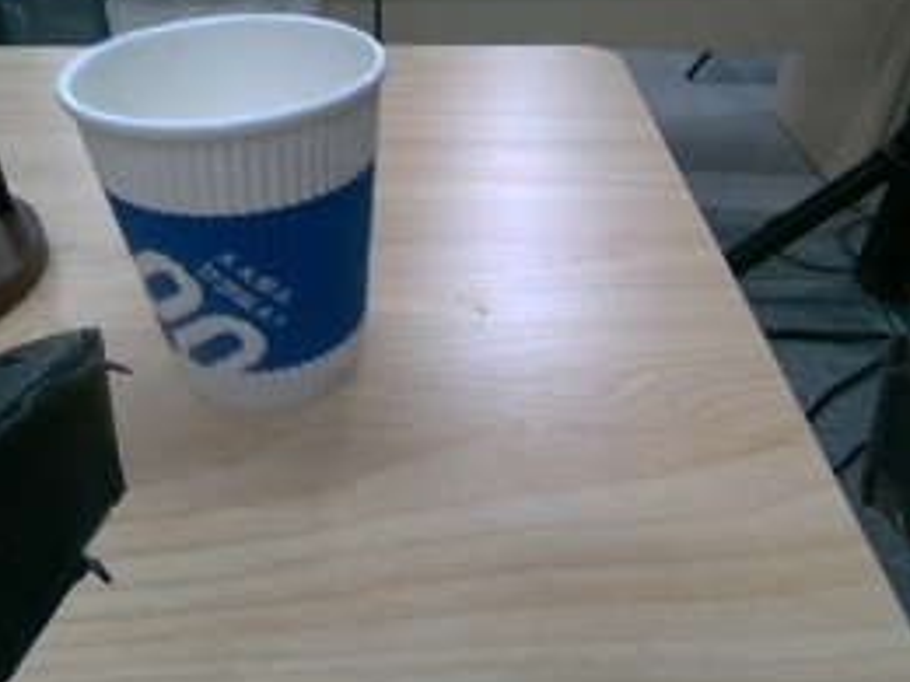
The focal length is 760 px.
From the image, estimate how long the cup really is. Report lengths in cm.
10.6

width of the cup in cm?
6.4

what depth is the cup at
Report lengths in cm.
17.1

